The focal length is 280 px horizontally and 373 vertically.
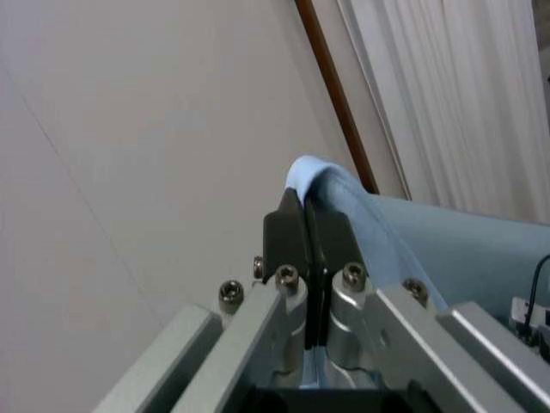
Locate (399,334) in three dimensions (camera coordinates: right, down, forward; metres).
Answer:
(0.034, 0.025, 0.074)

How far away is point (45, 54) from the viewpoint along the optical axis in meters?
0.56

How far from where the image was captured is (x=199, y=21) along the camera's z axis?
770 mm

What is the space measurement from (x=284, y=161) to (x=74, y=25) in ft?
1.96

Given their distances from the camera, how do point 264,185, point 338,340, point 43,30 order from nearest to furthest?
point 338,340 < point 43,30 < point 264,185

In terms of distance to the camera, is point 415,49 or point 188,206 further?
point 415,49

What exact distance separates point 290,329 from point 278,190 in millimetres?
804

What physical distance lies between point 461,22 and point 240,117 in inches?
31.82

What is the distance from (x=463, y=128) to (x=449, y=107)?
87 millimetres

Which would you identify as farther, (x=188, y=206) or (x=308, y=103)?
(x=308, y=103)

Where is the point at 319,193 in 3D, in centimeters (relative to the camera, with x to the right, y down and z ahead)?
(2.4, -0.6, 14.5)

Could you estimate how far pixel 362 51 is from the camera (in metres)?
1.19

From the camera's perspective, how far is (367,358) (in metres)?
0.09

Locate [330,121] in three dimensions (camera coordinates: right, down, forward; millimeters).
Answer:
(231, -256, 1107)

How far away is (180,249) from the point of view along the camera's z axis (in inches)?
26.43

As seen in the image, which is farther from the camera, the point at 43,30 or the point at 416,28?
the point at 416,28

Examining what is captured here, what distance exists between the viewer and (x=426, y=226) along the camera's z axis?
0.76 meters

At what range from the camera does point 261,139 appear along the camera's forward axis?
34.21 inches

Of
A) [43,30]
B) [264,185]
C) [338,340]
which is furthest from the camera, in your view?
[264,185]

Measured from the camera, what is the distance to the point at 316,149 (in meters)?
1.03

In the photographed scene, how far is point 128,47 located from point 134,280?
0.40m

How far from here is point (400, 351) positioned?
0.241 ft

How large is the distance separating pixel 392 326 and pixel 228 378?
1.78 inches
